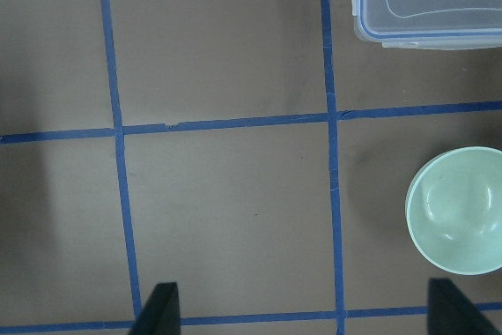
Q1. Tell me the along-axis distance from the gripper's tips to the green bowl near (473,198). (Unit: centimeters)
A1. 30.5

Q2. distance left right from fingers to the green bowl near (473,198) in centimeters? Count right as positive.
A2. +21.9

